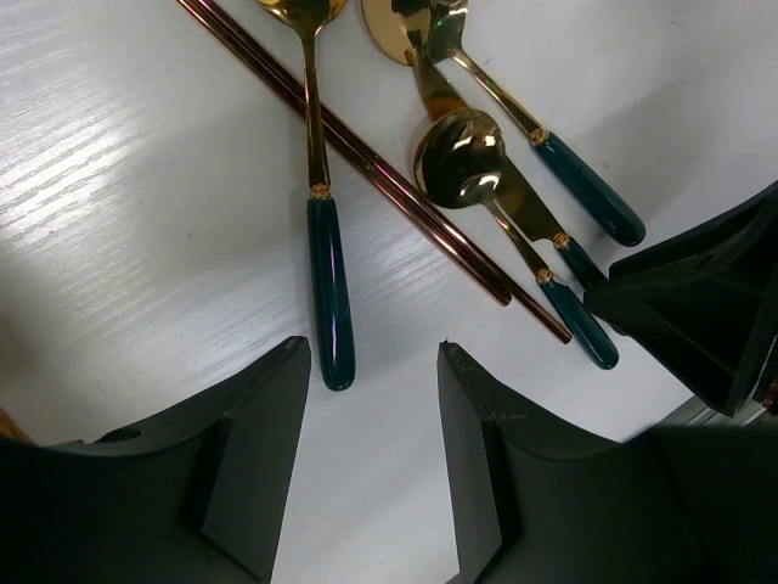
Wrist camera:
> Would moving the gripper leftward in the image take it from the knife located at column 441, row 100 toward the spoon located at column 306, row 17? Return JSON.
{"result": "yes"}
> If a divider is placed between the spoon located at column 306, row 17 and the knife located at column 441, row 100, on which side of it in the image does the spoon located at column 306, row 17 end up, left or right? Return JSON.
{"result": "left"}
